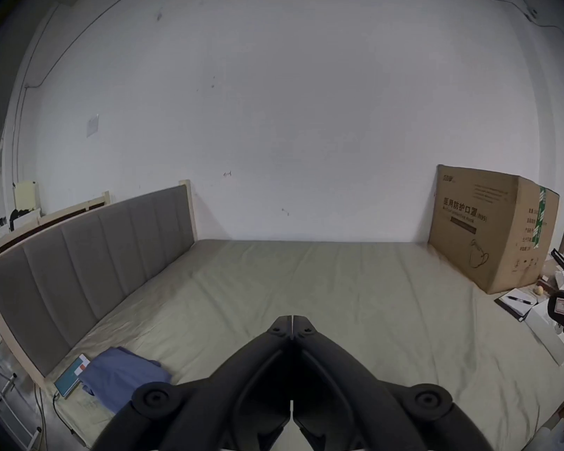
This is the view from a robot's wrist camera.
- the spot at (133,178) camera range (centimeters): 117.1
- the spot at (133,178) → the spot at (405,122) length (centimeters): 180.7
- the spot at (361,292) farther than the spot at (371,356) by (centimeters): 26.2
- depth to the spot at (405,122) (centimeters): 87.9
